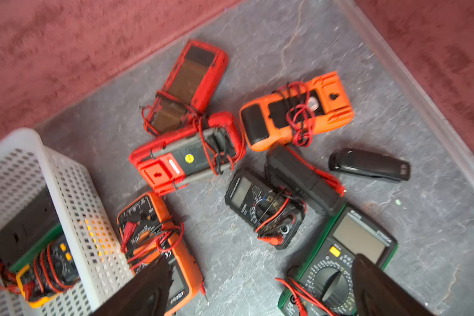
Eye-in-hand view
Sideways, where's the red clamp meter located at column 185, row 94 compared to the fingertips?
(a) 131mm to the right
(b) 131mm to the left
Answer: (b) 131mm to the left
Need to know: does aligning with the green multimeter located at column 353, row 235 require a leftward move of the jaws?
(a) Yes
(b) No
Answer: (b) No
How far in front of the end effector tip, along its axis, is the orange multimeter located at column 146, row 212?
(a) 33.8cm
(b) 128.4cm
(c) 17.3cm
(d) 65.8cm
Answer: (c) 17.3cm
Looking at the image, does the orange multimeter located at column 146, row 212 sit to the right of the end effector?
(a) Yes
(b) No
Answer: (b) No
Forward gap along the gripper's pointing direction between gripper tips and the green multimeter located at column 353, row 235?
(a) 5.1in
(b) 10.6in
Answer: (a) 5.1in
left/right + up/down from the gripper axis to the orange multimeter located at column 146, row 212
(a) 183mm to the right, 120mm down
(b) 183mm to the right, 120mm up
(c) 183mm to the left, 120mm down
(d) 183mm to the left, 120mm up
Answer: (c) 183mm to the left, 120mm down
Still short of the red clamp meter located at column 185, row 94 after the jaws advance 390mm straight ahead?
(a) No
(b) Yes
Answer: (a) No
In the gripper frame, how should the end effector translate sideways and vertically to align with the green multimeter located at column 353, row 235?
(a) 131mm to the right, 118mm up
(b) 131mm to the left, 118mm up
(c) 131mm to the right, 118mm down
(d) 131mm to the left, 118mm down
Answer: (c) 131mm to the right, 118mm down
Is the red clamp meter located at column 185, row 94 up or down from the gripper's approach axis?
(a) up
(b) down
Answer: (a) up
